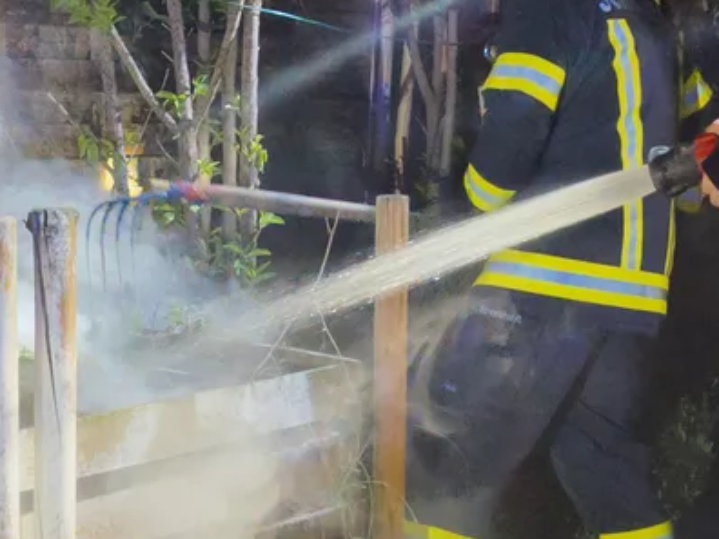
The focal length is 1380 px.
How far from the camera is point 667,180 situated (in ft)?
12.0

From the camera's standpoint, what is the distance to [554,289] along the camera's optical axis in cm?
444

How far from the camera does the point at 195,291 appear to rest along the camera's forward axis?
5.44 m

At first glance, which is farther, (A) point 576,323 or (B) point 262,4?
(B) point 262,4

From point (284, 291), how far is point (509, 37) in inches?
55.2

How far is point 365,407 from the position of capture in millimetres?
4318

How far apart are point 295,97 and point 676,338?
258 cm

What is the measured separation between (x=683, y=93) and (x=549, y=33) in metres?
0.69

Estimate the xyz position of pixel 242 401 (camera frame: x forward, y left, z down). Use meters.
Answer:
(3.88, 0.33, 0.38)

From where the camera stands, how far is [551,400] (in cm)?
444

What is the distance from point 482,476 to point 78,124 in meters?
2.09

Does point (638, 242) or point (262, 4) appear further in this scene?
point (262, 4)

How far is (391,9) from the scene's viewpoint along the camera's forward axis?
6930 mm

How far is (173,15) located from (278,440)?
2104mm

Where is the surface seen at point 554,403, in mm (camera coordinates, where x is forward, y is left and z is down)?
(4442, -621, 433)

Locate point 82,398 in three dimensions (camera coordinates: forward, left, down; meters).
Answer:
(4.32, 0.88, 0.41)

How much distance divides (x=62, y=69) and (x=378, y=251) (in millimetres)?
1812

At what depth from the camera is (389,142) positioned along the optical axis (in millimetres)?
6972

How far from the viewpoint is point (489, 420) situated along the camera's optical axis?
14.9ft

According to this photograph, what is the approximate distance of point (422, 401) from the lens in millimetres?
4802
